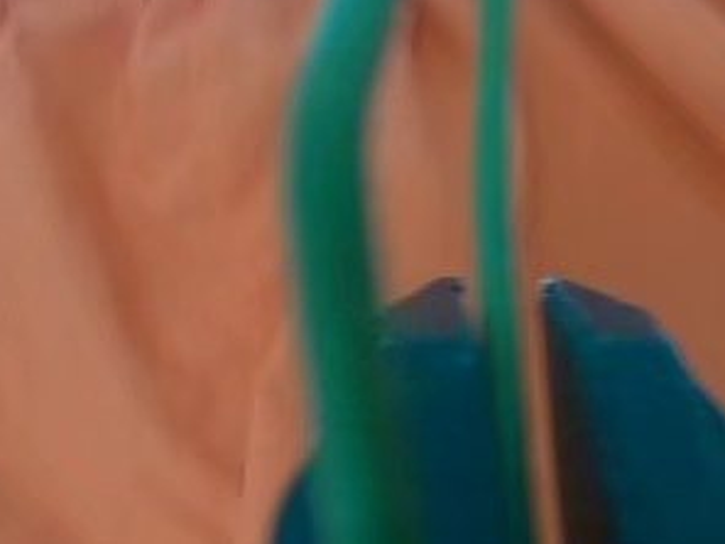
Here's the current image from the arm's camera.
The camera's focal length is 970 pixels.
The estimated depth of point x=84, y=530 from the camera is 21.8 cm.
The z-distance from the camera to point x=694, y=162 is 21.2 cm.
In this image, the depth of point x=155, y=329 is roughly 23.1 cm.
